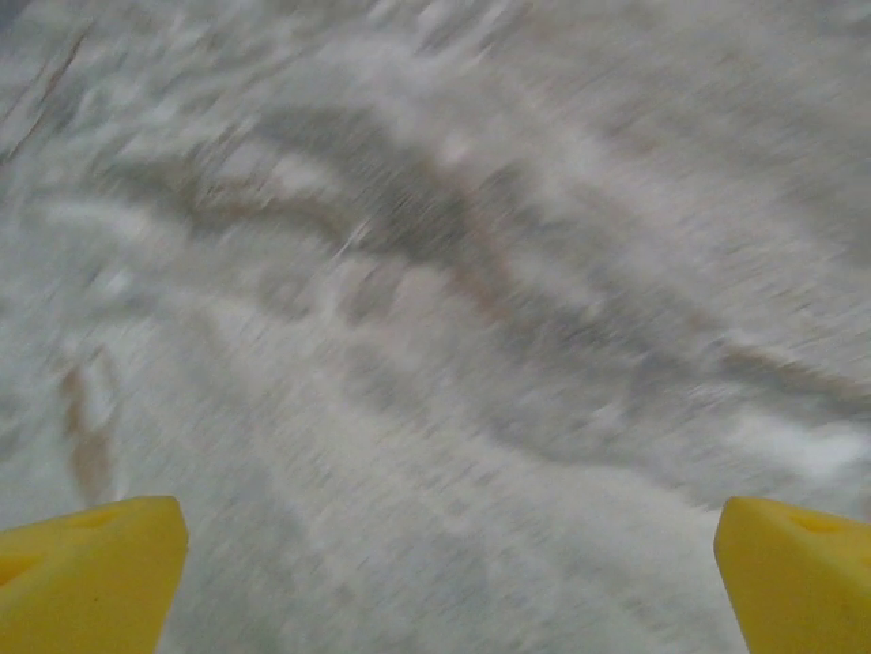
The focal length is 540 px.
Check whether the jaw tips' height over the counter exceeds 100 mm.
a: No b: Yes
a
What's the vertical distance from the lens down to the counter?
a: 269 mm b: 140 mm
b
